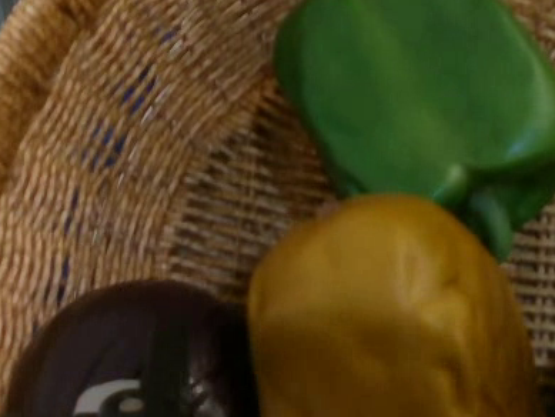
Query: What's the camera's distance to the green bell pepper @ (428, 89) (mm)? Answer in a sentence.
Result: Looking through the camera, the green bell pepper @ (428, 89) is about 225 mm away.
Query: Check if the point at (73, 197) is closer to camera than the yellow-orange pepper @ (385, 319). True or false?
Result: false
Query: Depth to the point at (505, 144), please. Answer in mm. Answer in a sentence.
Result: As far as I can tell, the point at (505, 144) is 218 mm from the camera.
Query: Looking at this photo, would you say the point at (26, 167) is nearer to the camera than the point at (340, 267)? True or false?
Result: false
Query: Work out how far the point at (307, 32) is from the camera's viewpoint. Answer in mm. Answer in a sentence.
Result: From where the picture was taken, the point at (307, 32) is about 242 mm away.
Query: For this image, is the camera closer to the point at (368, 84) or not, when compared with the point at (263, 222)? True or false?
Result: true
